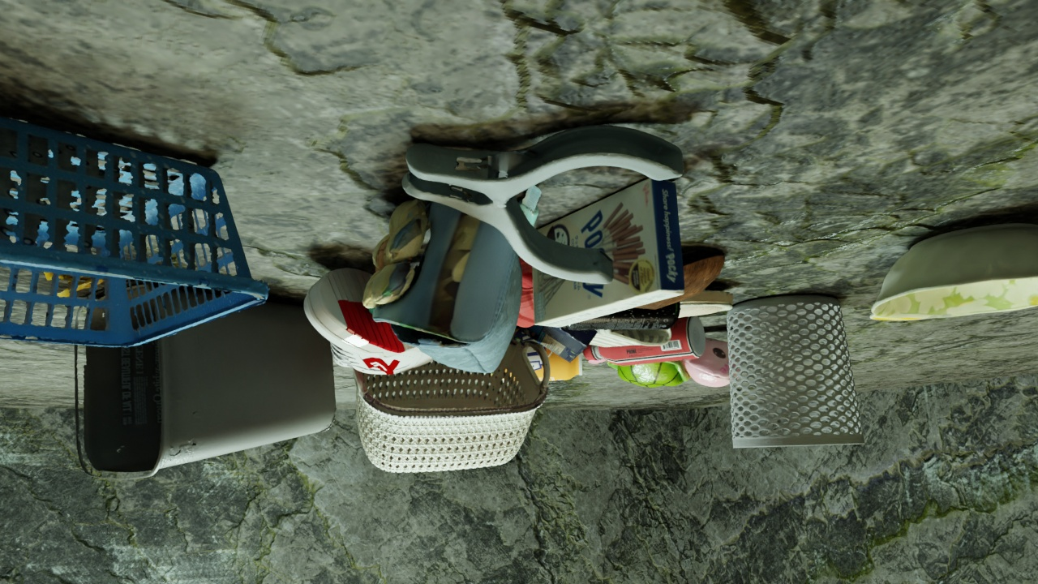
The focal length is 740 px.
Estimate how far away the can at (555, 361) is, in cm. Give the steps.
Opposite edges: (512, 340), (582, 372)
Real size ≈ 11.3 cm
Apparent size = √((582 - 512)² + (372 - 340)²) = 77 px
Depth = focal length × real size / apparent size = 740 × 11.3 / 77 = 108.6 cm
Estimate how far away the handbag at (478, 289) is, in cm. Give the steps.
Opposite edges: (494, 228), (426, 355)
Real size ≈ 11.2 cm
Apparent size = √((494 - 426)² + (355 - 228)²) = 144 px
Depth = focal length × real size / apparent size = 740 × 11.2 / 144 = 57.6 cm
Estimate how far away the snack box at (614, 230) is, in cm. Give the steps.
Opposite edges: (531, 265), (682, 265)
Real size ≈ 11.5 cm
Apparent size = 682 - 531 = 151 px
Depth = focal length × real size / apparent size = 740 × 11.5 / 151 = 56.4 cm
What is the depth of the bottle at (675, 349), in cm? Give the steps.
Opposite edges: (584, 351), (706, 340)
Real size ≈ 17.6 cm
Apparent size = √((706 - 584)² + (351 - 340)²) = 122 px
Depth = focal length × real size / apparent size = 740 × 17.6 / 122 = 106.8 cm
